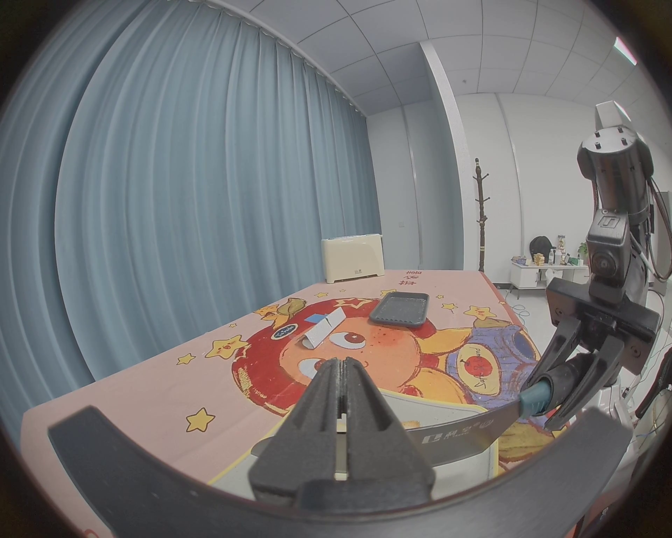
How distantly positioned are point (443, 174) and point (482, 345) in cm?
278.5

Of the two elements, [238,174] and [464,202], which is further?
[464,202]

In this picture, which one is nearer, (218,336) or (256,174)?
(218,336)

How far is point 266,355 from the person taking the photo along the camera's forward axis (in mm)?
271

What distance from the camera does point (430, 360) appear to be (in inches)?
8.48

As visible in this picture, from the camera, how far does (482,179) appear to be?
1.776 m

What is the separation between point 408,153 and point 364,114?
103.0 cm

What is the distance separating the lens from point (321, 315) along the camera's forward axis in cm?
40.9

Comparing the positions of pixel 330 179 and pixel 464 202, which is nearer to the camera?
pixel 464 202

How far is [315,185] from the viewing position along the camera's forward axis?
1.443m

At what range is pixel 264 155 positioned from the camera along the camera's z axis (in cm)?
101.1

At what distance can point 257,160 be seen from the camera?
0.949 m

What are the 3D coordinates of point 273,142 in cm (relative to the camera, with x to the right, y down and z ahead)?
(-42.2, -86.1, 106.0)

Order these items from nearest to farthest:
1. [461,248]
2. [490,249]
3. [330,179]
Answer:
[461,248] < [330,179] < [490,249]

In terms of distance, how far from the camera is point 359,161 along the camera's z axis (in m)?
2.232

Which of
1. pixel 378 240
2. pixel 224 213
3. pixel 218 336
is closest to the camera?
pixel 218 336

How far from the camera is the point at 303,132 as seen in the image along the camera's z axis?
1286 millimetres

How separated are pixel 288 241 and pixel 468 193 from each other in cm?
150.1

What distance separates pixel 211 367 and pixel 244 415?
0.419 feet

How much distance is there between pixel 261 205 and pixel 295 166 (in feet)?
1.539

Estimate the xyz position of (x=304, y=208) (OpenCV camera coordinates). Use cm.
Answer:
(-23.7, -45.8, 134.1)

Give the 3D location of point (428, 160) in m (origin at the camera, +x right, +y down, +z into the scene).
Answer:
(1.367, -1.581, 2.245)

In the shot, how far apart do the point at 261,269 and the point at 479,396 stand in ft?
3.613
